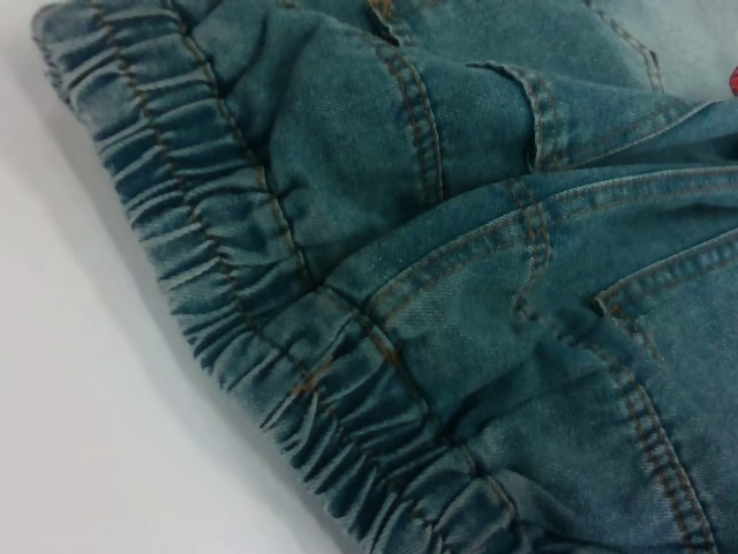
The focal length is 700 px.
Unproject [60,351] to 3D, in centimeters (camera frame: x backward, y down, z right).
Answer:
(-20.9, 2.1, -8.8)

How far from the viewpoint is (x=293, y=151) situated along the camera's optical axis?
0.736ft

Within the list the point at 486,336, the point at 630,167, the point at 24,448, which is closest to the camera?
the point at 24,448

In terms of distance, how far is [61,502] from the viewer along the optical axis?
0.195 m

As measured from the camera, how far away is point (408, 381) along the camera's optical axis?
219 mm

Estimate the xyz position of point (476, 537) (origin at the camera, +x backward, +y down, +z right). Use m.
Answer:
(-0.212, 0.077, 0.035)

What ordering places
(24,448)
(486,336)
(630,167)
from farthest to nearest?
(630,167) → (486,336) → (24,448)

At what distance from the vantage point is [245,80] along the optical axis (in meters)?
0.231

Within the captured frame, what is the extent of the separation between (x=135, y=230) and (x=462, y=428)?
0.119 meters

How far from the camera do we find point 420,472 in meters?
0.215

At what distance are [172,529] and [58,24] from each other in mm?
154

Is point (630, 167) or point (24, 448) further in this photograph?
point (630, 167)

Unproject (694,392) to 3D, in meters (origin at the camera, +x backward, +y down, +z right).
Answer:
(-0.259, 0.041, 0.122)

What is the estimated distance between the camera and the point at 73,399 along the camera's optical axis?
0.674 ft

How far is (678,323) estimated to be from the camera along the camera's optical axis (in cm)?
27.0

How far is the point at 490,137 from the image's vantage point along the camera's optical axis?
0.247 metres

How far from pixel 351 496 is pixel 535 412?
6.9 cm

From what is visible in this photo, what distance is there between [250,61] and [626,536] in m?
0.196

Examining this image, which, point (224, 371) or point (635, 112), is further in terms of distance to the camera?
point (635, 112)

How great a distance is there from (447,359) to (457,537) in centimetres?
5.3

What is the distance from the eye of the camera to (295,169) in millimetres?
224

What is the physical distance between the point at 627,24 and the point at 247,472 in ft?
0.884
